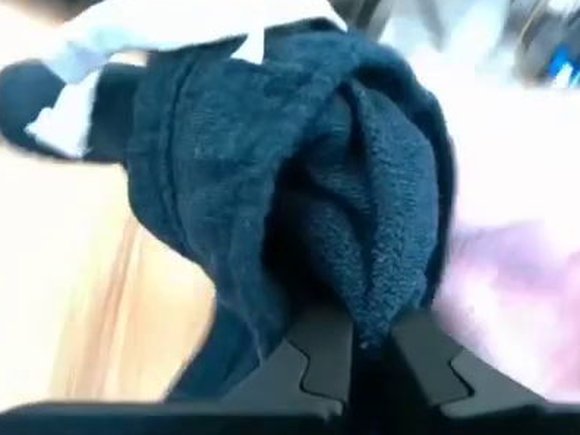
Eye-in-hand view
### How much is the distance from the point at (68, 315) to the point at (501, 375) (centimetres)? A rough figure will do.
~34 cm

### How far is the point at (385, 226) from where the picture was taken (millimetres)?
I'd estimate 96 mm.

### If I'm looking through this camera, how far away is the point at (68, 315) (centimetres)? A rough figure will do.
It's roughly 34 cm from the lens.

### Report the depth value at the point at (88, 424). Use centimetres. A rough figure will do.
Looks like 4 cm.

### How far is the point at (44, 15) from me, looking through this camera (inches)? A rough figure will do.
The depth is 19 in.

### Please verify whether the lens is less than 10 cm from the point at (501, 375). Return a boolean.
true

